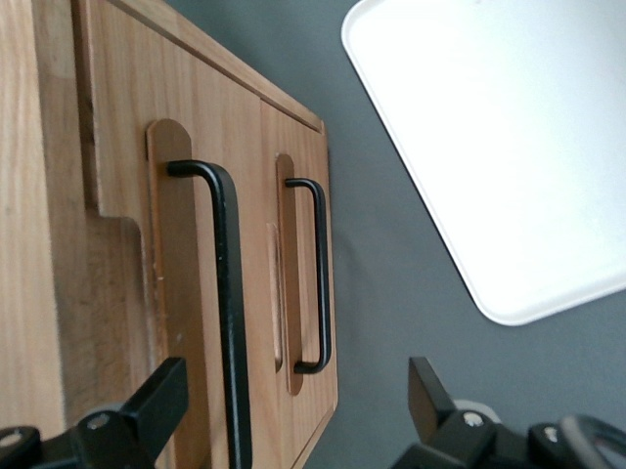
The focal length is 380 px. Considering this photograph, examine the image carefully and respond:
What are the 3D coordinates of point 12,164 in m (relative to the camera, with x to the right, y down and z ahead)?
(-0.107, -0.025, 0.131)

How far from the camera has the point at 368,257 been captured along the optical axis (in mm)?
435

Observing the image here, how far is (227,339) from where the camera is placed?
0.185m

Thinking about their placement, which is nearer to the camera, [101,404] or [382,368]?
[101,404]

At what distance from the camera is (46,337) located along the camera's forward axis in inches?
5.10

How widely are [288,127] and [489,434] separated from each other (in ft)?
0.957

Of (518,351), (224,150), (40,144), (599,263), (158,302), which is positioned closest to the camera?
(40,144)

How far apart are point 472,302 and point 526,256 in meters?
0.071

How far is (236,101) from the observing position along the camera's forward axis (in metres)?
0.251

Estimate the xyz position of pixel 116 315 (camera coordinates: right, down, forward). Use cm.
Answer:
(-8.1, 3.3, 15.2)

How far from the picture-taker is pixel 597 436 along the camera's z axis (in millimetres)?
120

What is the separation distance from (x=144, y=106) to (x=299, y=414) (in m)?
0.285

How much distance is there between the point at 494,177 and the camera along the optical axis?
38.4 cm

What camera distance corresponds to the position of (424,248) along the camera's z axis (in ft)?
1.353

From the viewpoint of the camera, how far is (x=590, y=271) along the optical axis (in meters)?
0.359

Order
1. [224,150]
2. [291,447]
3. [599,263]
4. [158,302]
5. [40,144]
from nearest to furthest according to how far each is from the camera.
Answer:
[40,144] < [158,302] < [224,150] < [291,447] < [599,263]

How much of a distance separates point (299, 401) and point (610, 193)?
13.67 inches

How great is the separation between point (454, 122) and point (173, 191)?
31.4 centimetres

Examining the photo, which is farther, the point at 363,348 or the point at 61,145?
the point at 363,348

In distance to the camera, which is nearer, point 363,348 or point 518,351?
point 518,351

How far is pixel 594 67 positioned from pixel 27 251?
1.477ft

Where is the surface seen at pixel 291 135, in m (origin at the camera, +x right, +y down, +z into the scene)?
(-0.023, -0.090, 0.341)

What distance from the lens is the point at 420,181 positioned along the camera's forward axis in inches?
16.11
